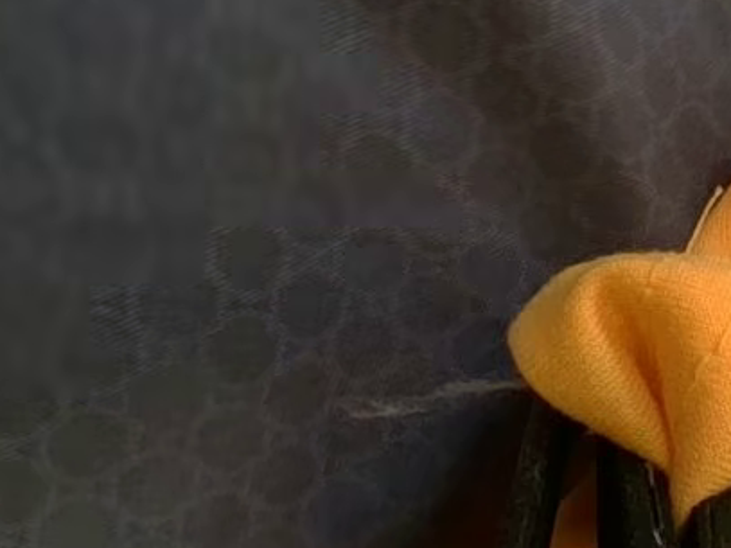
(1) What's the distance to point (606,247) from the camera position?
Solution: 12.5 centimetres
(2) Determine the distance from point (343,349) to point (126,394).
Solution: 2.1 centimetres
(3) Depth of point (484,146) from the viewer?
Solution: 11.7 centimetres
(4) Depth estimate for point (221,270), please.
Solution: 10.9 centimetres
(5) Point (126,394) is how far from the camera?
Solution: 10.8 centimetres
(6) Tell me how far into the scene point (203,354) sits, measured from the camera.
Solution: 11.0 centimetres
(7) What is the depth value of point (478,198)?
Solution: 11.8 centimetres
